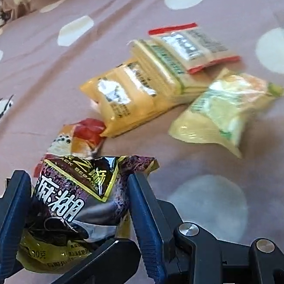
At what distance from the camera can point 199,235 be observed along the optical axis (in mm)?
80

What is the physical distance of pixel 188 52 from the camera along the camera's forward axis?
0.268 metres

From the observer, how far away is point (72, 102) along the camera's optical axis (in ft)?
1.069

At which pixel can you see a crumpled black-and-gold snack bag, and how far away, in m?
(80, 203), 0.103 m

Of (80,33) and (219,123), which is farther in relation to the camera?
(80,33)

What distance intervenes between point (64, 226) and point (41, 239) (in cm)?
1.5

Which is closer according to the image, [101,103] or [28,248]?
[28,248]

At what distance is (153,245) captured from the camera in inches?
3.13

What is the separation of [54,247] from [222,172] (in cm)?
15.7

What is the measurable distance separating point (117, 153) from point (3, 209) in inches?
7.37

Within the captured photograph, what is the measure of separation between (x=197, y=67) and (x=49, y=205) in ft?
0.677

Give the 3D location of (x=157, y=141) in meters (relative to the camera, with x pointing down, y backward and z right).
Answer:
(-0.001, -0.259, 0.015)

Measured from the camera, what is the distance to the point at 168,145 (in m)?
0.252

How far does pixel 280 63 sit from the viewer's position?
0.253 meters

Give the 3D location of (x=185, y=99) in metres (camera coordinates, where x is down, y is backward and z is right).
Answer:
(-0.038, -0.248, 0.042)

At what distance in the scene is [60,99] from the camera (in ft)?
1.102

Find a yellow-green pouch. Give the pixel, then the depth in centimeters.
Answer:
(224, 112), 21.2 centimeters

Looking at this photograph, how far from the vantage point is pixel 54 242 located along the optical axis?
0.339 feet

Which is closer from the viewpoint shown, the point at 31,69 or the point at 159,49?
the point at 159,49
